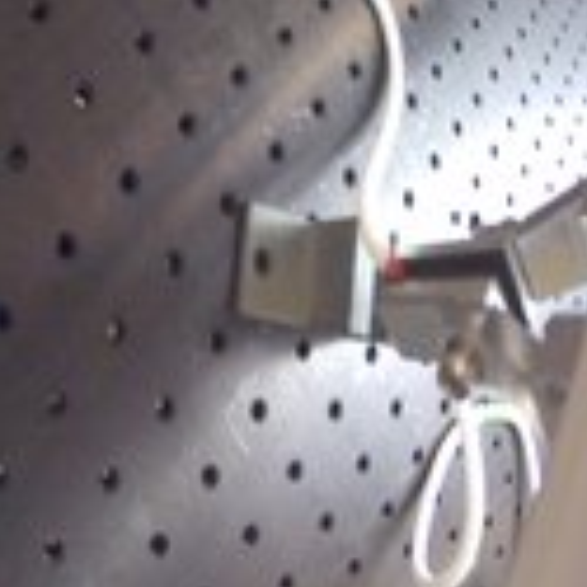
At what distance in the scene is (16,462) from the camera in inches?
4.95

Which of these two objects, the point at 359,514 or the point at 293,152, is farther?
the point at 359,514

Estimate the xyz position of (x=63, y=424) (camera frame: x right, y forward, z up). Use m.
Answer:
(-0.068, 0.134, -0.029)

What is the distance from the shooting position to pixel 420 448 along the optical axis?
22.4 centimetres

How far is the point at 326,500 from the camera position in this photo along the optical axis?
7.51 inches

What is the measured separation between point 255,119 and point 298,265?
42mm

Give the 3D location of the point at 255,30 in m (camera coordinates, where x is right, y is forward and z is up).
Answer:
(-0.014, 0.169, 0.072)

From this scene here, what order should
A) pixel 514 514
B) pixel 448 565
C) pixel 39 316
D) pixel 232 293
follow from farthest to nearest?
pixel 514 514, pixel 448 565, pixel 232 293, pixel 39 316

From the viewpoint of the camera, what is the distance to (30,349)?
12.9 cm

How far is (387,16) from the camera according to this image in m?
0.202

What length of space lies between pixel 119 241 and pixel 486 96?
0.206m

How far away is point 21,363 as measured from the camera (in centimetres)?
12.7

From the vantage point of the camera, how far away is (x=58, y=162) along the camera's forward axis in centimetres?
13.3

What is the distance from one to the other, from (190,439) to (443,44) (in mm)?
187

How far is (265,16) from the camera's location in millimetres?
171

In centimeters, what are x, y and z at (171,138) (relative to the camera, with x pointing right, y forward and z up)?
(-3.9, 15.3, 3.7)

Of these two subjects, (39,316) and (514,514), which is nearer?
(39,316)

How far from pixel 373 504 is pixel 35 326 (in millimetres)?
147

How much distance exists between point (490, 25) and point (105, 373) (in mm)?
249

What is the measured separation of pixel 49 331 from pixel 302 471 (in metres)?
0.101

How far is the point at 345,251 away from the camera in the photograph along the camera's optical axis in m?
0.165

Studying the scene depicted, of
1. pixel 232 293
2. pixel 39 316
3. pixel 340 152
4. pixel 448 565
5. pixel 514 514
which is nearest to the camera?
pixel 39 316
